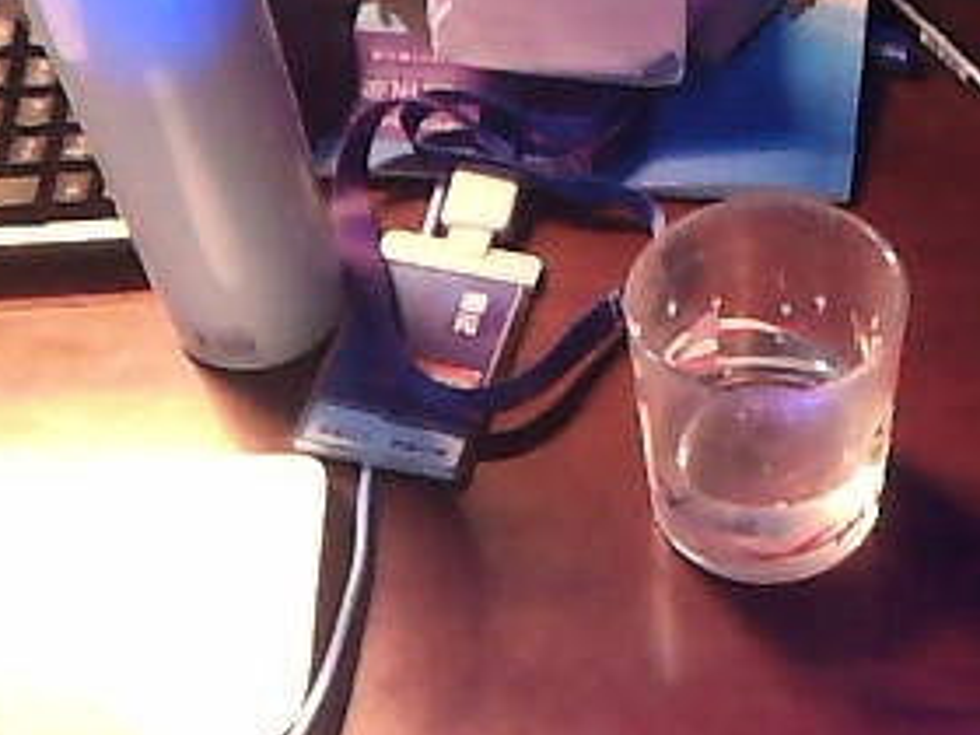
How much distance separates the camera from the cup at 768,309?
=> 488 mm.
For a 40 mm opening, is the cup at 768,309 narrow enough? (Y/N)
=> N.
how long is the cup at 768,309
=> 117 mm.
